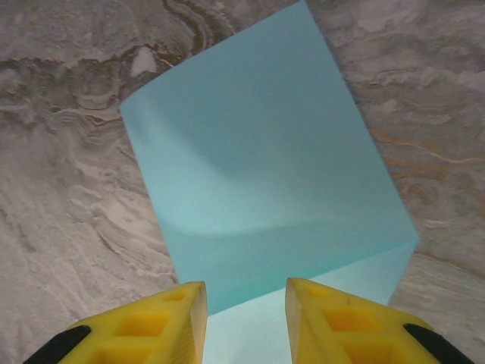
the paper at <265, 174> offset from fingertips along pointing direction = 5.0 cm
